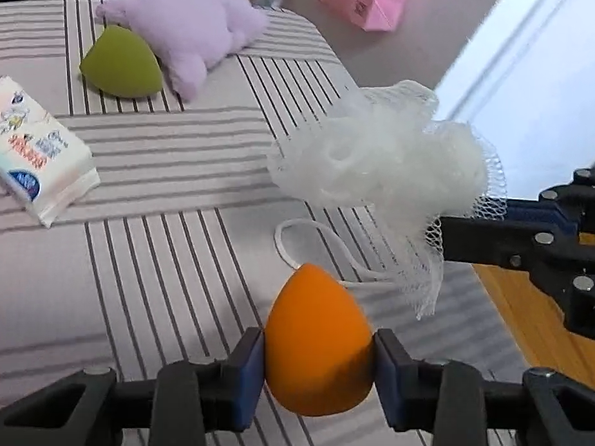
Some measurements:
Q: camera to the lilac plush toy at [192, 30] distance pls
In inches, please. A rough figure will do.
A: About 11 in.
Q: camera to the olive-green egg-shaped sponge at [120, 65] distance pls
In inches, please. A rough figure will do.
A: About 10 in.
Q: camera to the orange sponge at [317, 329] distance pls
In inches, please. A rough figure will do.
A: About 6 in.
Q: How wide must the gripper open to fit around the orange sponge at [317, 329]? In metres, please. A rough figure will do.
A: About 0.03 m.
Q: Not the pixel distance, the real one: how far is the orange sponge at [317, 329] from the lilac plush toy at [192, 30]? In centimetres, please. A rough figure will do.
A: About 23 cm.
